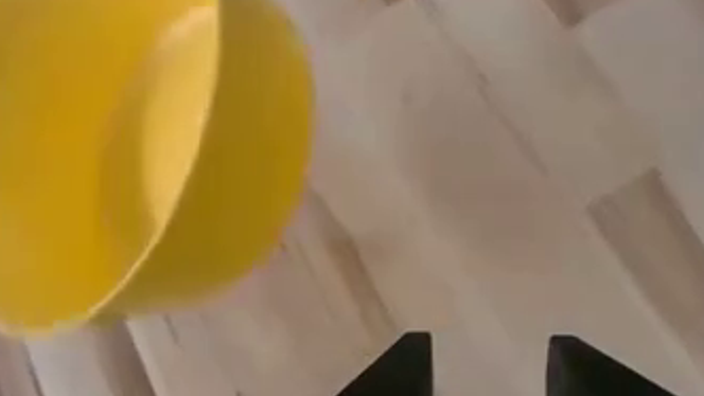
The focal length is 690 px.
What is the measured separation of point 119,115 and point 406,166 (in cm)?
11.2

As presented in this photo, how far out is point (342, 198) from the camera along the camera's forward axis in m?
0.29

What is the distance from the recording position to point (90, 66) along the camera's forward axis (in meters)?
0.23

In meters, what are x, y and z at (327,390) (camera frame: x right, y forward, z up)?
(-0.009, 0.261, -0.074)

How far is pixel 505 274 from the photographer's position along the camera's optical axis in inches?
10.11

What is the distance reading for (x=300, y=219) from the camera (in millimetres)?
292

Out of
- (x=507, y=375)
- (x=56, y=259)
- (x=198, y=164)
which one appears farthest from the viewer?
(x=507, y=375)

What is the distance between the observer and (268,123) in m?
0.17

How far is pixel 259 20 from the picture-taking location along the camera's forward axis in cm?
17.6

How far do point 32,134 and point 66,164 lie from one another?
0.01 m

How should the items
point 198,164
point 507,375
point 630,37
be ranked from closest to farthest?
1. point 198,164
2. point 507,375
3. point 630,37

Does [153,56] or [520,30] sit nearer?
[153,56]

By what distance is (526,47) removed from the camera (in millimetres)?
290

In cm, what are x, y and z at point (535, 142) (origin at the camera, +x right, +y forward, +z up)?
(7.4, 27.3, 2.2)

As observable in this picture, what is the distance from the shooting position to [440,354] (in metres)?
0.25

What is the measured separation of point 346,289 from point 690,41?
0.560ft

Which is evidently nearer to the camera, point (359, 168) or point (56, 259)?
point (56, 259)

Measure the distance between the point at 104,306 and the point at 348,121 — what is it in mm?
163

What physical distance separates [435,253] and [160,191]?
0.353 feet

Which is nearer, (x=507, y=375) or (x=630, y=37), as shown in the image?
(x=507, y=375)

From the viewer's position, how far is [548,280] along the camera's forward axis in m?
0.25

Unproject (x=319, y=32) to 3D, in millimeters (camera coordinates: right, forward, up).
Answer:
(-14, 325, 75)
